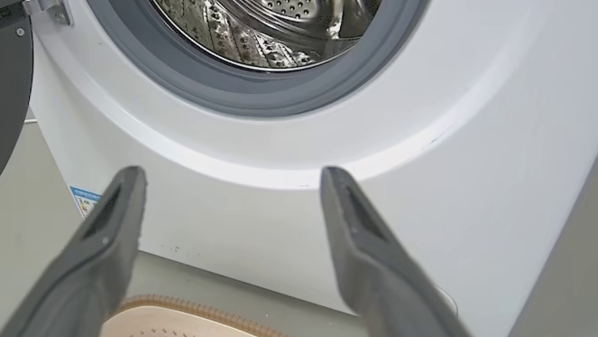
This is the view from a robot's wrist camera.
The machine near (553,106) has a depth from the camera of 35.1cm.
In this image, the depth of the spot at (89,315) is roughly 7.4cm.
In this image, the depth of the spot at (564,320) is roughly 64.6cm.
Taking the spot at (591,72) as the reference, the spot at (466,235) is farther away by 12.9cm.
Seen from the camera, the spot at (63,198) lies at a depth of 84.0cm.
